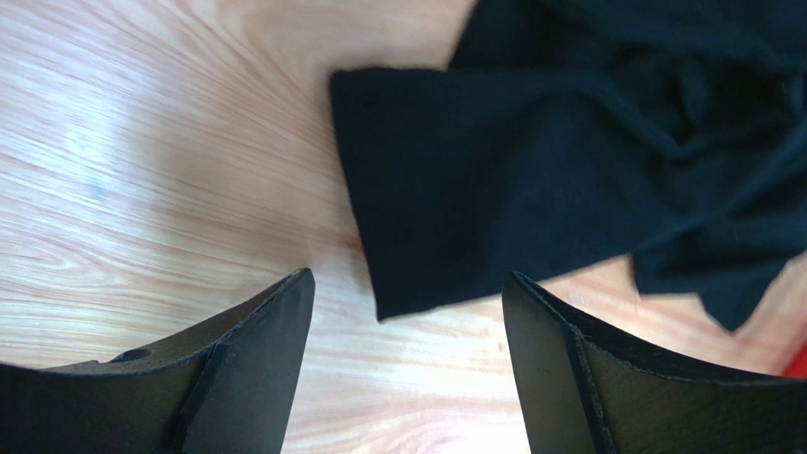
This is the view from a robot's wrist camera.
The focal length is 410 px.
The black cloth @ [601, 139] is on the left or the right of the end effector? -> right
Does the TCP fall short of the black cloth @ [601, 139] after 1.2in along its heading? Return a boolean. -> True
